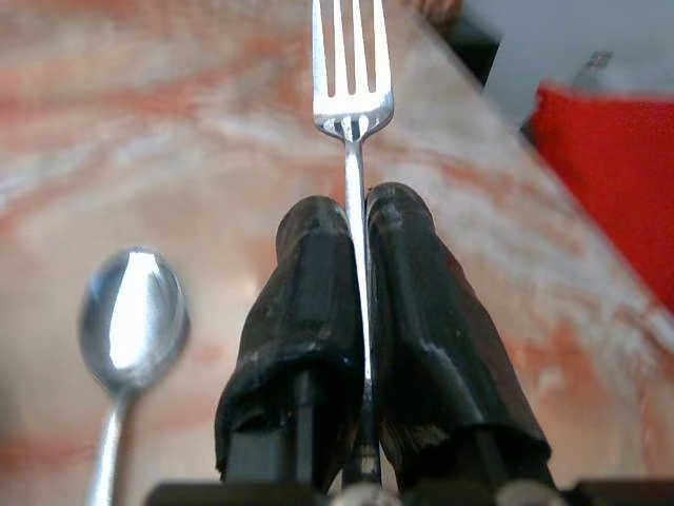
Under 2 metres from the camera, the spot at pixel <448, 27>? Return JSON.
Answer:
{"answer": true}
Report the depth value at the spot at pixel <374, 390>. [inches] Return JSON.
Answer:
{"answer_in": 2.8}
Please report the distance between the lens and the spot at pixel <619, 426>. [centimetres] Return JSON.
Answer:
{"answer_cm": 17.9}
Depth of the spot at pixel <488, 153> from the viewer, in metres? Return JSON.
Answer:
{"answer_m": 0.328}
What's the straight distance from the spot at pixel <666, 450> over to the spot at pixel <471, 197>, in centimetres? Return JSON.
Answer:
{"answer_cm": 16.7}
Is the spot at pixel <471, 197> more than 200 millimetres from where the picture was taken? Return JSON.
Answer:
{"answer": true}
